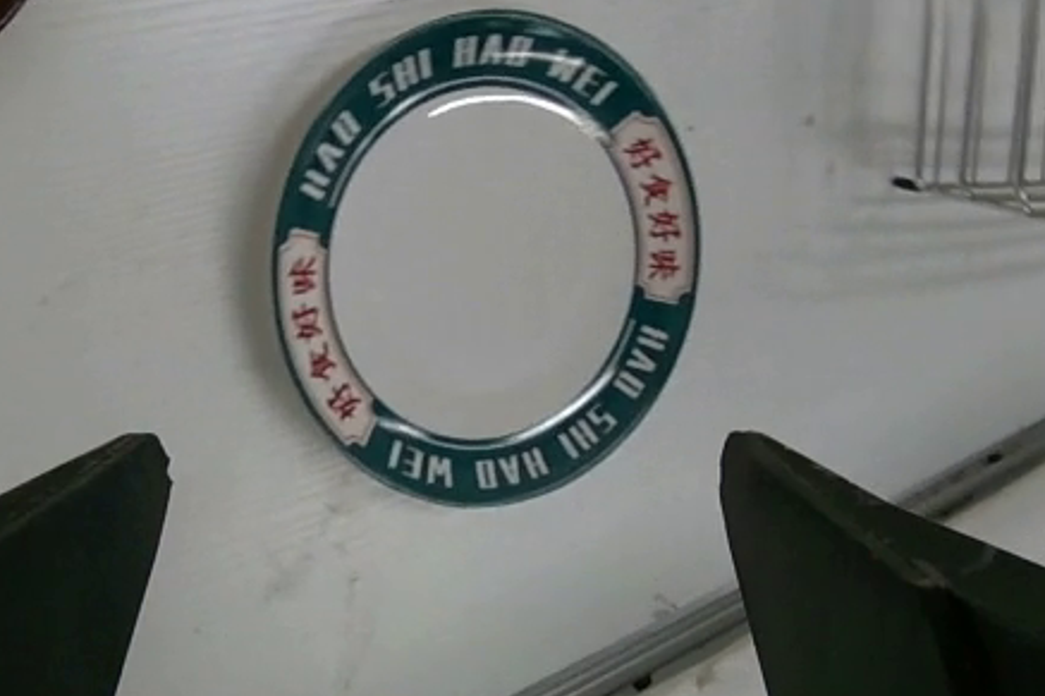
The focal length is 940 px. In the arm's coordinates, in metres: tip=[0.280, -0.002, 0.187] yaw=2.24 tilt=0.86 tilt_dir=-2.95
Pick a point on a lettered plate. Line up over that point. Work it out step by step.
Lettered plate: at (484, 257)
Spot straight below the gripper: (201, 331)
Gap right in the picture: about 0.104 m
Gap up in the picture: about 0.021 m
Picture right, in the arm's axes = (cos(yaw), sin(yaw)) = (cos(2.24), sin(2.24)) = (-0.620, 0.784)
Picture up, in the arm's axes = (-sin(yaw), cos(yaw)) = (-0.784, -0.620)
Move = gap right * picture right + gap up * picture up = 0.104 * (-0.620, 0.784) + 0.021 * (-0.784, -0.620) = (-0.081, 0.069) m
Target = tip + move = (0.280, -0.002) + (-0.081, 0.069) = (0.199, 0.067) m
Distance to move = sqrt((-0.081)^2 + 0.069^2) = 0.106 m
Lined up to begin with (within 0.02 m)? 0.106 >= 0.02, so no
